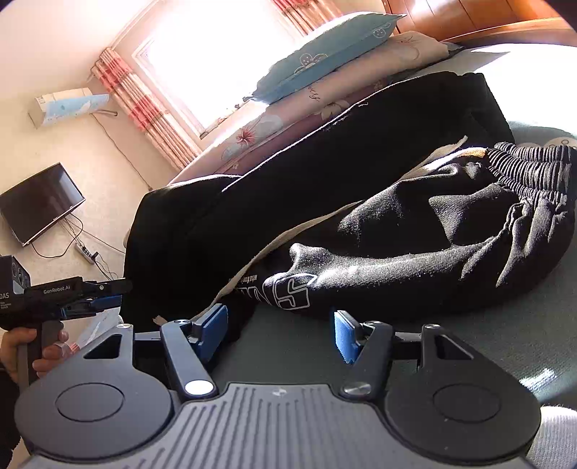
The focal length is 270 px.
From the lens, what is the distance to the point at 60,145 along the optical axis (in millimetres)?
1706

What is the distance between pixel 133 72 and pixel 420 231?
3252 millimetres

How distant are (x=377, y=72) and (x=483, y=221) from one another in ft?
3.12

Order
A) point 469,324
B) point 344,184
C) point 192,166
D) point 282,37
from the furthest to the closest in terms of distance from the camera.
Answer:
point 282,37 → point 192,166 → point 344,184 → point 469,324

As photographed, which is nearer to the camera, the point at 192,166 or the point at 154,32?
the point at 192,166

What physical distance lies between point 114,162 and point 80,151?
0.42 metres

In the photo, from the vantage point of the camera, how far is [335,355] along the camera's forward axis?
16.5cm

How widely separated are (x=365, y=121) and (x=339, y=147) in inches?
1.62

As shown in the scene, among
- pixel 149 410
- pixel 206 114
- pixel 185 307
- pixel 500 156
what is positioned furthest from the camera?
pixel 206 114

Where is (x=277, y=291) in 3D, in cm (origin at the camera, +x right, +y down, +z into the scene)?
(-0.1, 2.9, 18.5)

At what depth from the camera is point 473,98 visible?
0.643 ft

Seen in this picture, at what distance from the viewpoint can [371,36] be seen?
720 millimetres

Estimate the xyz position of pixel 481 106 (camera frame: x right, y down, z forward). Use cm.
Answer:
(20.9, -14.6, 19.0)

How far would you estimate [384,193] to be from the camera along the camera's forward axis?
0.19 m

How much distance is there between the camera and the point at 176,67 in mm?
2274

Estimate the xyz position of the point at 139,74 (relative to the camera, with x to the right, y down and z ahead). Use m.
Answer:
(-1.543, -1.914, 2.217)

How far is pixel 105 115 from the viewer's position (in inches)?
90.65

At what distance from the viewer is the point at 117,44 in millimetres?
1965

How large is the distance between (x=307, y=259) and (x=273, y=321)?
0.08 m

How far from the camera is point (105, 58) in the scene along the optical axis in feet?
6.51

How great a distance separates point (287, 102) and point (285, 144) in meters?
0.17

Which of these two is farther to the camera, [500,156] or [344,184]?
[344,184]

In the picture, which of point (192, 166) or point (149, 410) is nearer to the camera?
point (149, 410)
